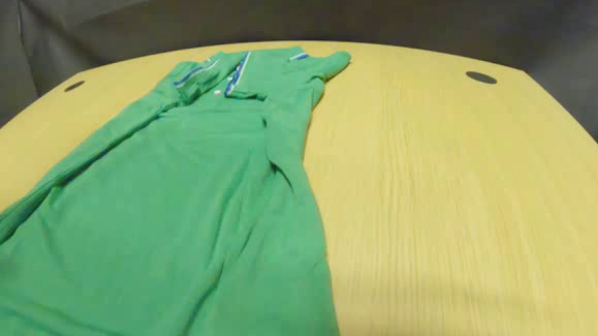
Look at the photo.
Query: the camera and the point at (249, 82) less than 19 cm apart?
Result: no
Query: Depth reading at the point at (119, 208), in cm? Digits only.
Result: 24.8
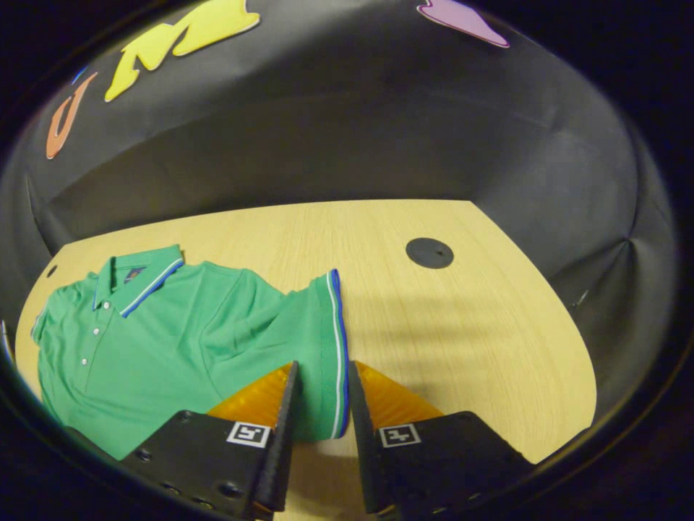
Query: the camera and the point at (490, 297) less than 30 cm apart?
Result: yes
Query: Depth reading at the point at (476, 396), in cm? Digits only.
Result: 11.8
